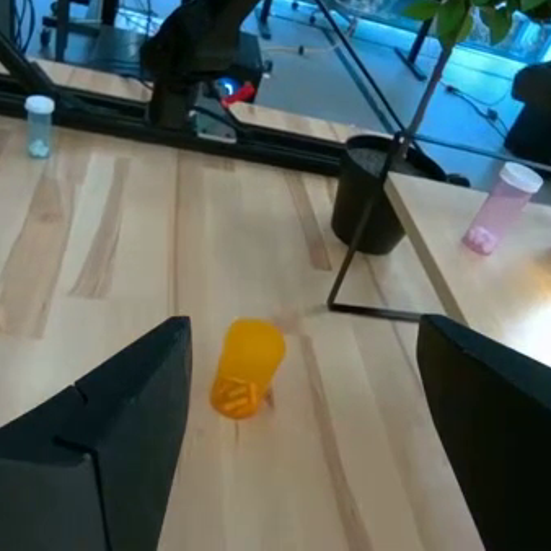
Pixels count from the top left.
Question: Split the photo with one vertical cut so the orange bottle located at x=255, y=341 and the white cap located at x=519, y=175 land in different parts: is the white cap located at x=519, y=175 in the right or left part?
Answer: right

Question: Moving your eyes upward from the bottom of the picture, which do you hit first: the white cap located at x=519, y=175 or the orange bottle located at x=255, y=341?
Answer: the orange bottle

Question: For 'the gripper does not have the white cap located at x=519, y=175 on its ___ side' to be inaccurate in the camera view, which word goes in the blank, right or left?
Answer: right

